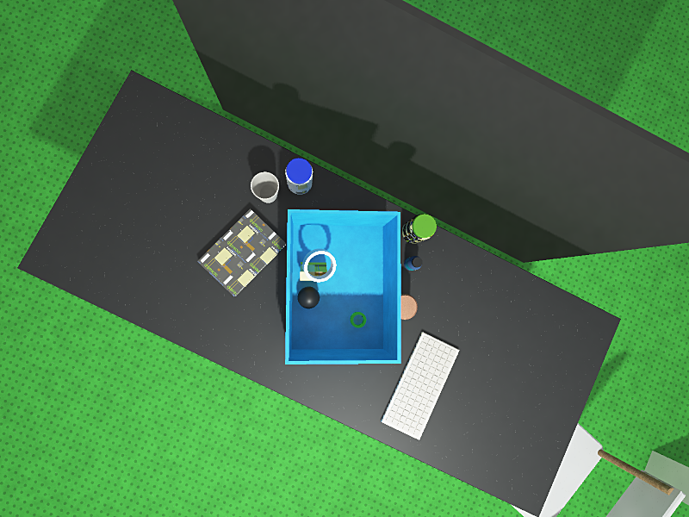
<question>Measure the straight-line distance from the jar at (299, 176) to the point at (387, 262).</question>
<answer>About 36 centimetres.</answer>
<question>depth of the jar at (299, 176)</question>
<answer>About 123 centimetres.</answer>
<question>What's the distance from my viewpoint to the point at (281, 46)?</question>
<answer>About 137 centimetres.</answer>
